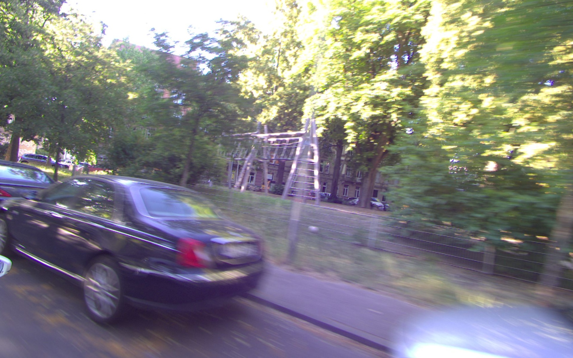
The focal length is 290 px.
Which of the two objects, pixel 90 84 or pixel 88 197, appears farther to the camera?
pixel 90 84

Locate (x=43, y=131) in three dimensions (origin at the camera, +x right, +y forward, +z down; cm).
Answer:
(-842, 1014, -185)

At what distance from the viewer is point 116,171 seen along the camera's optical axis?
13.7 metres

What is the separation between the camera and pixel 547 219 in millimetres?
5838

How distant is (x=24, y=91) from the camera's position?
1059 centimetres

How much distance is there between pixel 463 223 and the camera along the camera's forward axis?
6833 mm

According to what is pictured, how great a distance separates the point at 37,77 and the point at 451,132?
14365mm

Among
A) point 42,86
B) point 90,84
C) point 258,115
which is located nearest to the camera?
point 258,115

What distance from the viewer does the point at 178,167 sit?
1143 centimetres

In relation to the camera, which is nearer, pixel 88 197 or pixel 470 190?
pixel 88 197

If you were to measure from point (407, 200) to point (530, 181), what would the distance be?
281 cm

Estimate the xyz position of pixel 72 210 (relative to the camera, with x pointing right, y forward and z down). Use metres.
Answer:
(-2.55, 3.50, 0.27)

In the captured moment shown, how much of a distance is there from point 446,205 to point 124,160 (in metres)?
13.7

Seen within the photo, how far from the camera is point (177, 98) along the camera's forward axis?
844 cm

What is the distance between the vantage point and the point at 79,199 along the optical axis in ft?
11.5

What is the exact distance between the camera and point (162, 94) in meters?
8.21

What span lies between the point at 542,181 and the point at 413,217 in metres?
3.07

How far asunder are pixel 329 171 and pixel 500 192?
1949 inches

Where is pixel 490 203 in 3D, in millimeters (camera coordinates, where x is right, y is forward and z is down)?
(4702, 6844, 357)

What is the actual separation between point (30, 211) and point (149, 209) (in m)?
2.01

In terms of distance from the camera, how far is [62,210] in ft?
11.5

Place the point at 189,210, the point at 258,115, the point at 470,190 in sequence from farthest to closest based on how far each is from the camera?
the point at 258,115, the point at 470,190, the point at 189,210
